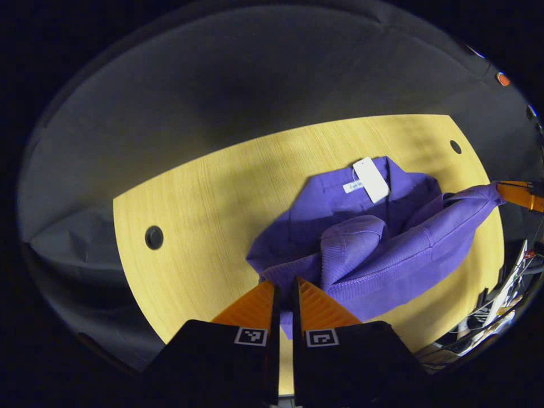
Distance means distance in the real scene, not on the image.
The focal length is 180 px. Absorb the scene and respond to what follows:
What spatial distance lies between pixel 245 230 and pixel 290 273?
19.2 centimetres

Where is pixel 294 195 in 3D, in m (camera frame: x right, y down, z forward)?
(0.041, -0.017, 0.332)

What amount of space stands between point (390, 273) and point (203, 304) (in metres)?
0.338

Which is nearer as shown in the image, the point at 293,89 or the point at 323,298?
the point at 323,298

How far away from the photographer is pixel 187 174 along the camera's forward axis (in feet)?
1.186

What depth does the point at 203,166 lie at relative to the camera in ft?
1.185

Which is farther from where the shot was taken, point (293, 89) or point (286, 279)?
point (293, 89)

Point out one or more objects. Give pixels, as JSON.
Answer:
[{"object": "purple knit garment", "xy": [356, 226]}]

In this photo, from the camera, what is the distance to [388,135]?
1.127ft

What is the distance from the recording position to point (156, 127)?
0.626 ft

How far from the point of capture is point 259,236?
311 mm

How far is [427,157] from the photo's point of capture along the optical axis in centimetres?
32.1

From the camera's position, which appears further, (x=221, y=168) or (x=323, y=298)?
(x=221, y=168)

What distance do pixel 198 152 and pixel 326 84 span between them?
27.1cm

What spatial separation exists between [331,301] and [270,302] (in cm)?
4.0

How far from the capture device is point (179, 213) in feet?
1.135

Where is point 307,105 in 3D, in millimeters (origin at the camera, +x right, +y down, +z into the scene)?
(55, -187, 255)

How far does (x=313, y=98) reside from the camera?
23.8 centimetres
